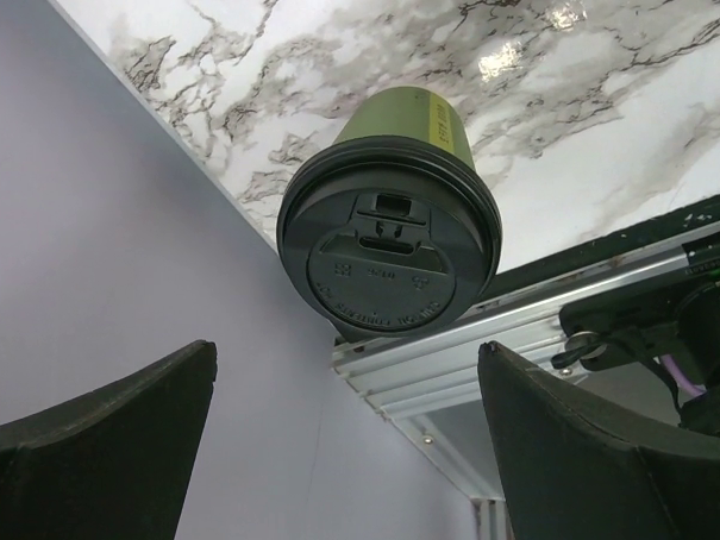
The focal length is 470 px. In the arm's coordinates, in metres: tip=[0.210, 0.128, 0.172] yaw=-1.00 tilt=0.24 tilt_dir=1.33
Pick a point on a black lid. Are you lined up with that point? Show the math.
Black lid: pixel (390, 225)
Where the gripper would land: (367, 271)
Offset right in the picture ≈ 0.009 m
Offset up in the picture ≈ 0.023 m
Picture right, in the arm's axes = (cos(yaw), sin(yaw)) = (cos(-1.00), sin(-1.00)) = (0.540, -0.841)
Picture up, in the arm's axes = (-sin(yaw), cos(yaw)) = (0.841, 0.540)
Move = offset right × picture right + offset up × picture up = 0.009 × (0.540, -0.841) + 0.023 × (0.841, 0.540) = (0.024, 0.005) m
Target = tip + move = (0.210, 0.128) + (0.024, 0.005) = (0.234, 0.133) m
Distance to move = √(0.024² + 0.005²) = 0.025 m
Lined up (within 0.02 m)? 0.025 ≥ 0.02, so no
